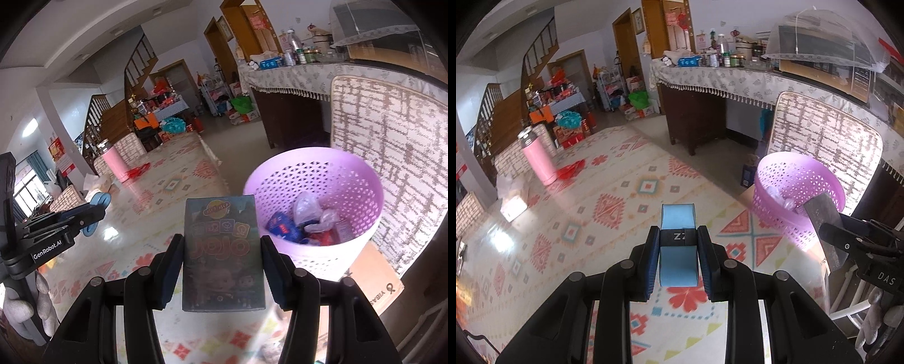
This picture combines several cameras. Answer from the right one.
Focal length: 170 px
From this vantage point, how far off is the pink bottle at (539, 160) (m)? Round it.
0.36 meters
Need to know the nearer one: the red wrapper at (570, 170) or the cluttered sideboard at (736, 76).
The red wrapper
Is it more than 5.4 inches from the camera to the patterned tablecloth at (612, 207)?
Yes
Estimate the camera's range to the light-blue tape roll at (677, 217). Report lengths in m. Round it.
0.12 meters
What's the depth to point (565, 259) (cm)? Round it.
24 centimeters
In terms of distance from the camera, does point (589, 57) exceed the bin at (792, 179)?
Yes
